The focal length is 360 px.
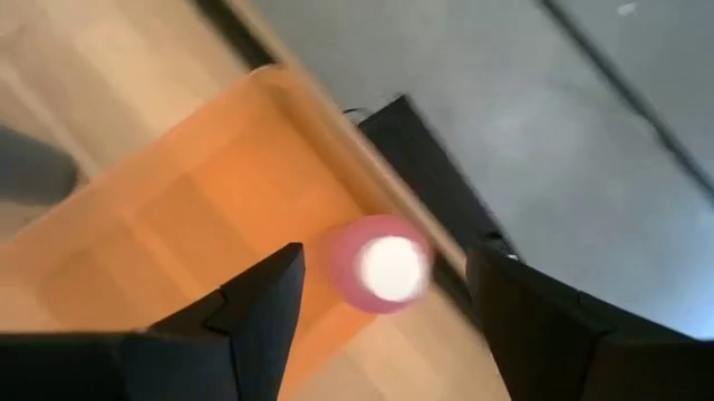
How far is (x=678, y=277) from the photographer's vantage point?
55.14 inches

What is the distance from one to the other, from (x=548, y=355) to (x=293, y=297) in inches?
2.30

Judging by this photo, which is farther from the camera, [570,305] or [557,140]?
[557,140]

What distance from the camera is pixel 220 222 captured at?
0.983 feet

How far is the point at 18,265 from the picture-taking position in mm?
271

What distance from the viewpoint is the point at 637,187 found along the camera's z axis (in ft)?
4.636

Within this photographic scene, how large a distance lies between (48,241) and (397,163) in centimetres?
55.2

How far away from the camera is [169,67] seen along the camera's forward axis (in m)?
0.308

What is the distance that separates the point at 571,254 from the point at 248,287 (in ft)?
4.978

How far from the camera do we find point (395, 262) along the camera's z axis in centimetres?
15.4

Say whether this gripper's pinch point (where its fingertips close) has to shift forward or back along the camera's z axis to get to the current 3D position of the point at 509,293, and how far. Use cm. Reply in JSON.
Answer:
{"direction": "back", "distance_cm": 2.7}

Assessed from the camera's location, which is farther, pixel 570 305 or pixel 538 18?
pixel 538 18

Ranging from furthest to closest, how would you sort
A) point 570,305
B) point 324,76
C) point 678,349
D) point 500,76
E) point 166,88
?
1. point 500,76
2. point 324,76
3. point 166,88
4. point 570,305
5. point 678,349

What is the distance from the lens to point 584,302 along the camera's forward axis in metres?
0.069

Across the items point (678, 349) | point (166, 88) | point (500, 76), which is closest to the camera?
point (678, 349)

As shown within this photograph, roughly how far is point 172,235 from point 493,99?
130.3 cm

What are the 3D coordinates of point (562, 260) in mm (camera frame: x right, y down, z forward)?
(764, 230, 1325)

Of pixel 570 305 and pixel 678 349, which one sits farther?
pixel 570 305

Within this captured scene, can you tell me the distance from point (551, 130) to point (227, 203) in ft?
4.578

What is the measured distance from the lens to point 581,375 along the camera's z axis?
0.060 m

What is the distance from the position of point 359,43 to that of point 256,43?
104.0 cm

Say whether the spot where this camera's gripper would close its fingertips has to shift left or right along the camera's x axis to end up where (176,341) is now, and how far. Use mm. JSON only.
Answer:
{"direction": "left", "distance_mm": 33}

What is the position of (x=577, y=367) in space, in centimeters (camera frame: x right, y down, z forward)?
(3.8, 2.9, 6.2)

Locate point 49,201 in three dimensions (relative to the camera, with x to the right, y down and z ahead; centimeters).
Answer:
(-23.1, 0.3, 27.2)

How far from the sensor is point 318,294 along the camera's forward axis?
0.306 m

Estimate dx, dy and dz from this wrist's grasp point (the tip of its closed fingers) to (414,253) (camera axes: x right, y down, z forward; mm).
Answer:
(15, 5, 47)

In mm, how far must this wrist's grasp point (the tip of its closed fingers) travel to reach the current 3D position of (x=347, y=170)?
204
